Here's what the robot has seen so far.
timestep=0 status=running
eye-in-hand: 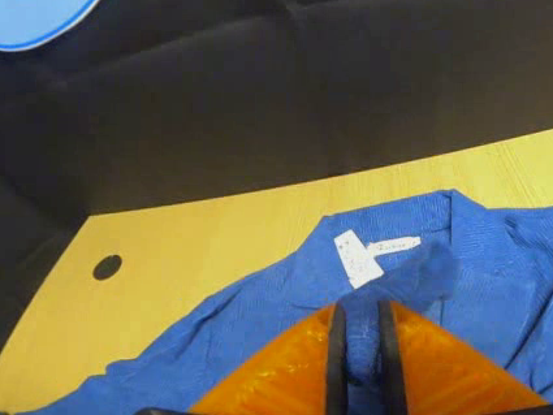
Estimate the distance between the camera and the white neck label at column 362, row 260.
42.4 cm.
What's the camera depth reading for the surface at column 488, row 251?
35.7 cm.
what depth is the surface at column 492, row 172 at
45.0 cm.
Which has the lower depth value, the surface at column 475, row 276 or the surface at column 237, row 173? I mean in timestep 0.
The surface at column 475, row 276.
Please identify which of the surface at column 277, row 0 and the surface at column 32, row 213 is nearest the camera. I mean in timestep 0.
The surface at column 277, row 0.
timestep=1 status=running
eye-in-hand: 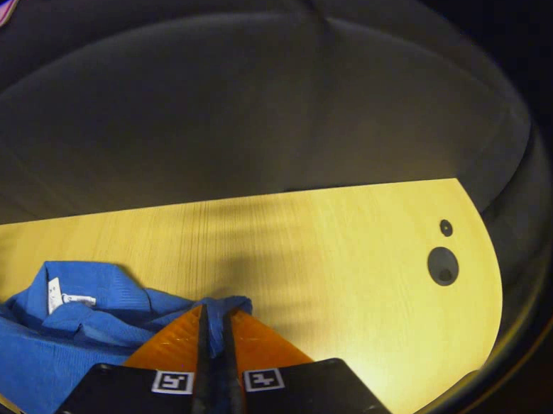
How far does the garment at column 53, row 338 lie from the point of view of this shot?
11.7 cm.
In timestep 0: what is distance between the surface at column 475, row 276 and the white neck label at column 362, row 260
11.9 cm.
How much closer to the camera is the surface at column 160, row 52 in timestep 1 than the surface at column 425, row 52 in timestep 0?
28.9 cm.
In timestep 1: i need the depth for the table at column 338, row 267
22.9 cm.
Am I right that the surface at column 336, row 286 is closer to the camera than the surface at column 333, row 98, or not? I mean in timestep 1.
Nope.
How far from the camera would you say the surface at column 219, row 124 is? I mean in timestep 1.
18.6 cm.
